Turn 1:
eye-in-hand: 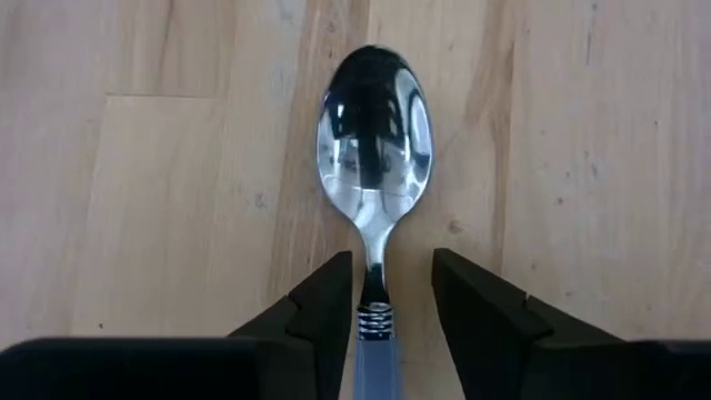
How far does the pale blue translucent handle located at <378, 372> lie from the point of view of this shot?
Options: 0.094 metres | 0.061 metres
0.094 metres
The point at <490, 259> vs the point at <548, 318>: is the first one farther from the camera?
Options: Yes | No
Yes
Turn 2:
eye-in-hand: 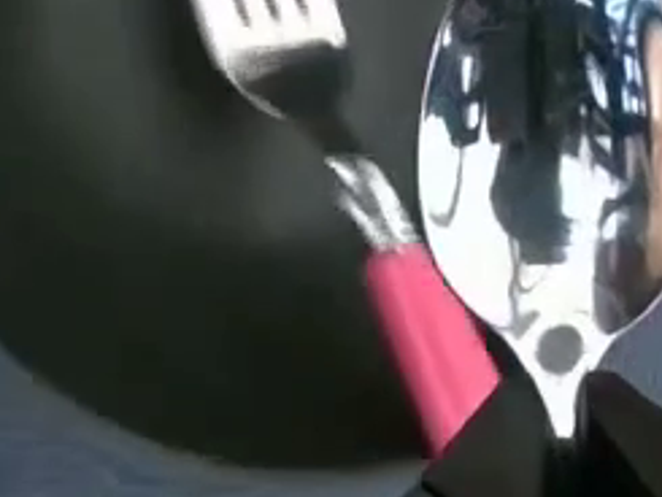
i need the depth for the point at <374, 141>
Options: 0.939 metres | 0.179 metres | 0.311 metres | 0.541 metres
0.179 metres
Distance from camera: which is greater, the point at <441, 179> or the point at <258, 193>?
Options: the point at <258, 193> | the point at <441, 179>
the point at <258, 193>
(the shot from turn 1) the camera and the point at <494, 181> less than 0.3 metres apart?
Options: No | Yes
Yes
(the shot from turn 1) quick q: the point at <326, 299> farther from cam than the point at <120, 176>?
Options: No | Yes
No
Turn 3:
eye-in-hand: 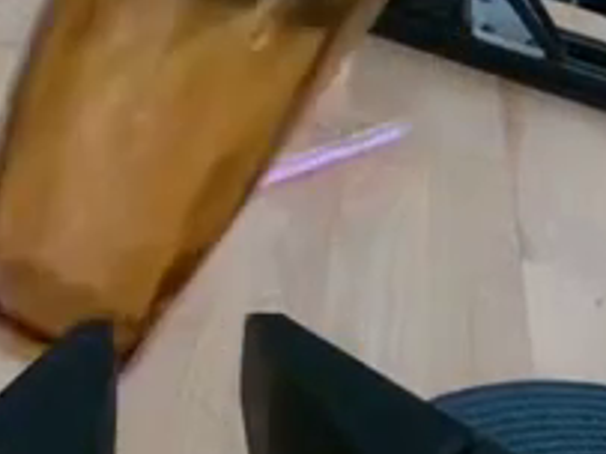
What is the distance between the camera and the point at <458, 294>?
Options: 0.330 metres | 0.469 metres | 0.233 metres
0.469 metres
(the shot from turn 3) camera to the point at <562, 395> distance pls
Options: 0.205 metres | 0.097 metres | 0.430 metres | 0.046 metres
0.430 metres
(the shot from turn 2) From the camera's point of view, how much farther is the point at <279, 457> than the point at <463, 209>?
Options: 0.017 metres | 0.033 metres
0.033 metres
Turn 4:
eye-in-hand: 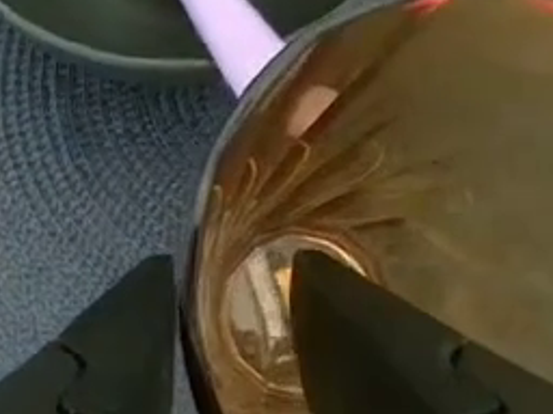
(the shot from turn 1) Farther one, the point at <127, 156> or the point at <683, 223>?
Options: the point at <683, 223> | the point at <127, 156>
the point at <127, 156>
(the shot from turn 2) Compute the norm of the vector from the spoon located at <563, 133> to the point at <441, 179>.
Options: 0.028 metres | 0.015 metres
0.015 metres
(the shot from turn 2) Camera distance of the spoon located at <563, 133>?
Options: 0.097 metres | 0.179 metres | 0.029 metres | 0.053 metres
0.097 metres
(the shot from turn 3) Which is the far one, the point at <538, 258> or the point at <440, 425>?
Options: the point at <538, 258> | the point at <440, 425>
the point at <538, 258>
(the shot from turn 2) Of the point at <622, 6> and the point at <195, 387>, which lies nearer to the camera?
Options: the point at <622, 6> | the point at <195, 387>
the point at <622, 6>
